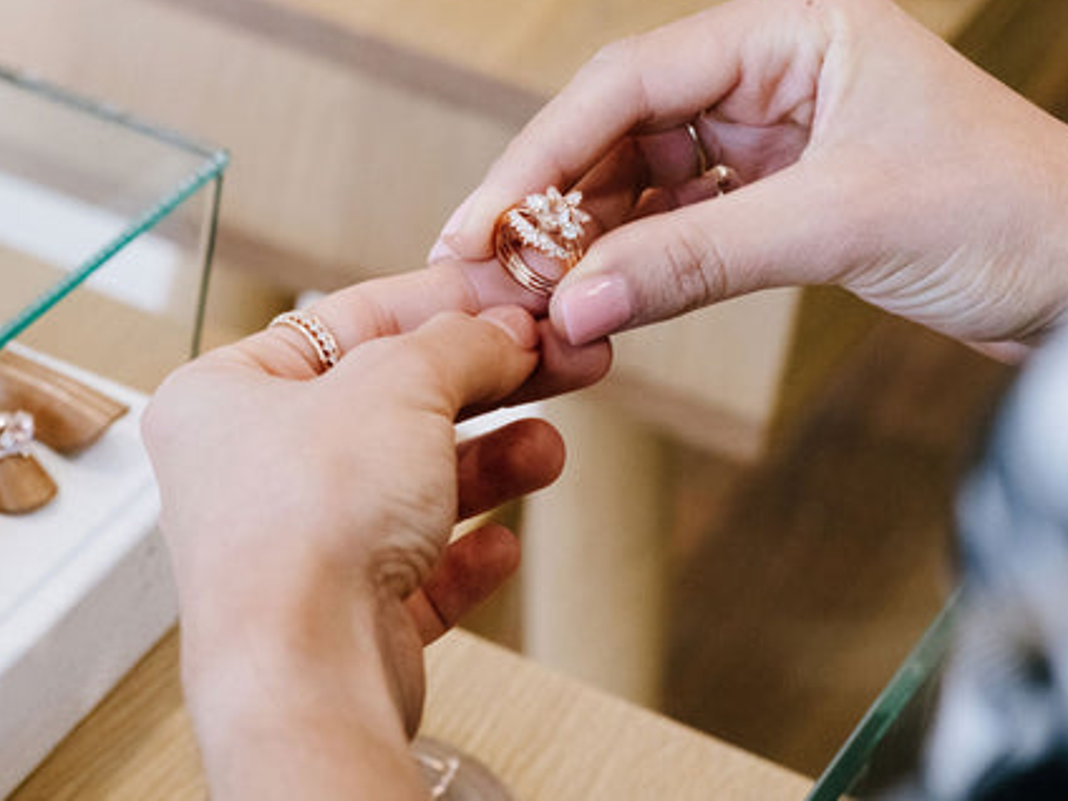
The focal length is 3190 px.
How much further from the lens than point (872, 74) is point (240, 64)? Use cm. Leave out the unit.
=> 32.0
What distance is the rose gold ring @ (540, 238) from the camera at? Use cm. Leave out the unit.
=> 70.0
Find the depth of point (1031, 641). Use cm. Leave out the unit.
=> 46.2
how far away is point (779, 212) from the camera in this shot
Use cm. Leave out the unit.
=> 68.6
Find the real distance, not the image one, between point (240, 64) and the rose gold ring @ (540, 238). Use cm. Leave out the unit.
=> 34.8
